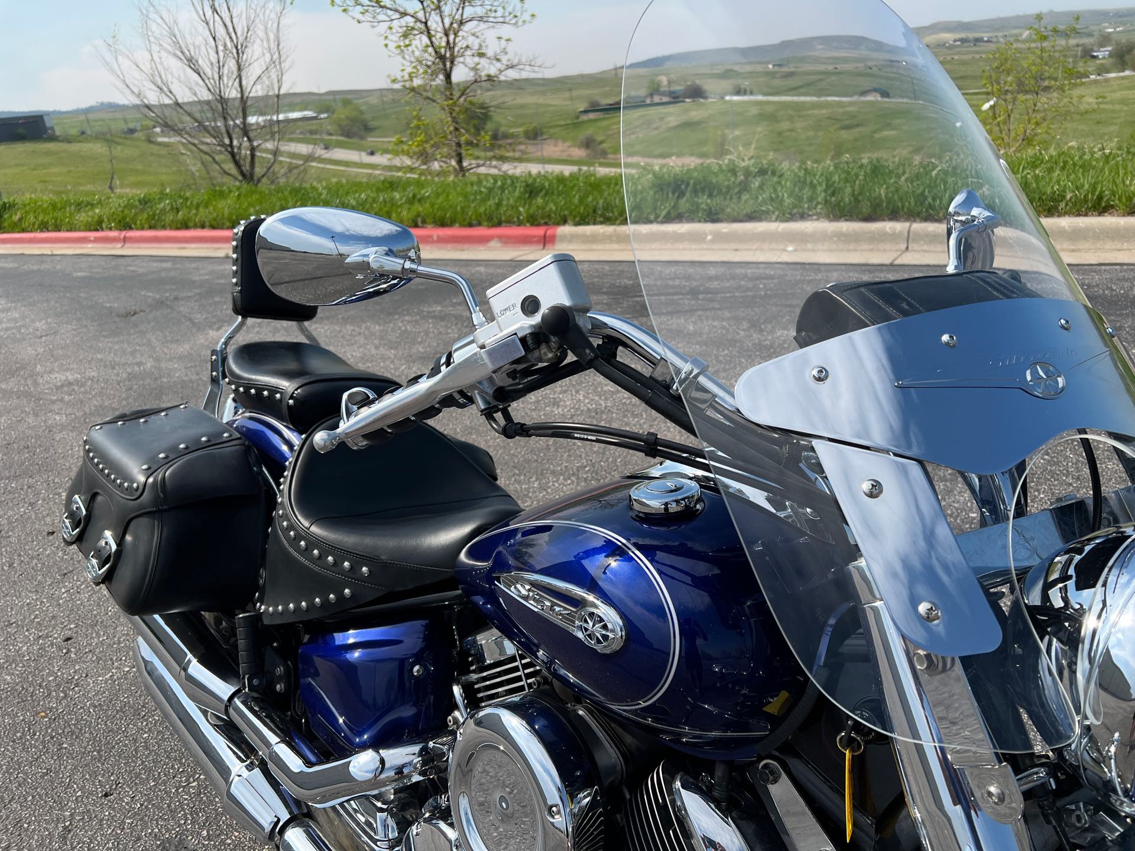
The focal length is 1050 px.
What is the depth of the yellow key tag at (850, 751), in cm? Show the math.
Opposite edges: (840, 733), (850, 842)
Actual span ≈ 13.4 cm
Span in pixels = sqrt((850 - 840)^2 + (842 - 733)^2) = 109 px
Depth = focal length * actual span / span in pixels = 1050 * 13.4 / 109 = 129.1 cm
